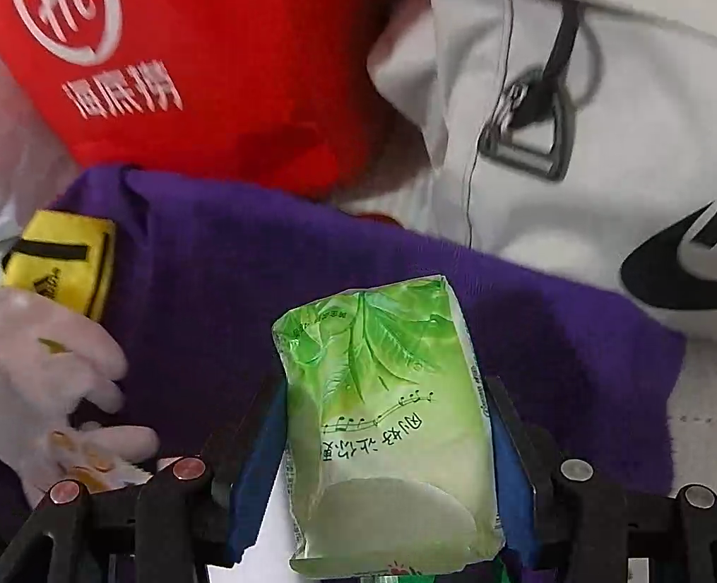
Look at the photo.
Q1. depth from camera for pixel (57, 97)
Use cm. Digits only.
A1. 20.3

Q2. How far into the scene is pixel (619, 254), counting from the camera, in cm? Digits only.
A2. 13.6

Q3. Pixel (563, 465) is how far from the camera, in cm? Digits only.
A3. 7.7

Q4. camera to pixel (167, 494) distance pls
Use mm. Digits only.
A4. 70

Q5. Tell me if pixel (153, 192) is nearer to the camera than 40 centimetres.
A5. Yes.

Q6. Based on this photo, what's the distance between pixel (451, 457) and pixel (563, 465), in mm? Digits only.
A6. 25

